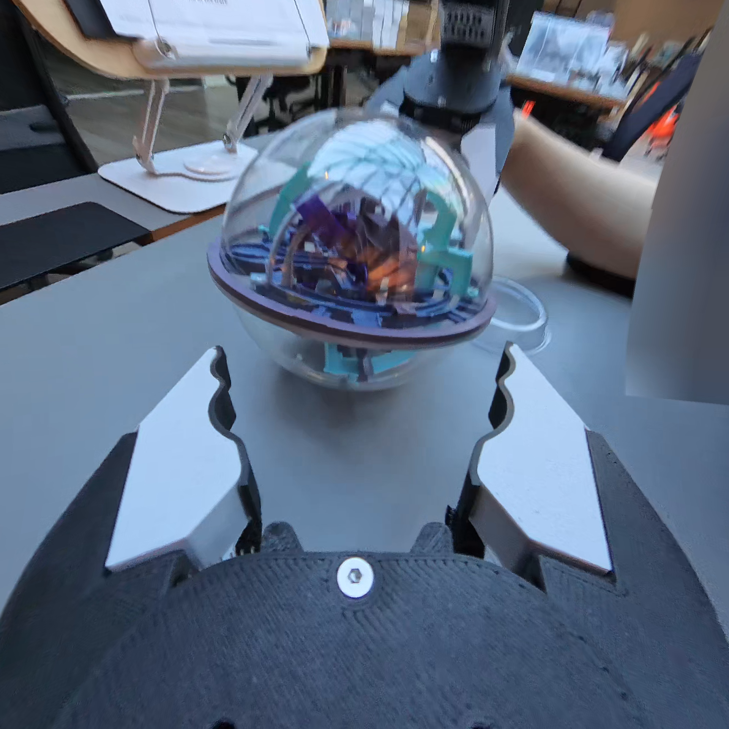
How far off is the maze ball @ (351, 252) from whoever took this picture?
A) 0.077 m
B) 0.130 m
B

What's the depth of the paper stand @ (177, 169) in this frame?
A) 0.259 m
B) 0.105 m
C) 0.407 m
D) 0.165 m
C

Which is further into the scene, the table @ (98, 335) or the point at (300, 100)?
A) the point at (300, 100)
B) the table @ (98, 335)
A

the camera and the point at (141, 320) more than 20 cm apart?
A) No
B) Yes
B

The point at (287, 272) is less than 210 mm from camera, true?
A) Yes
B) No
A

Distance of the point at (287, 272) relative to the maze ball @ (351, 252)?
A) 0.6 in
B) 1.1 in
B

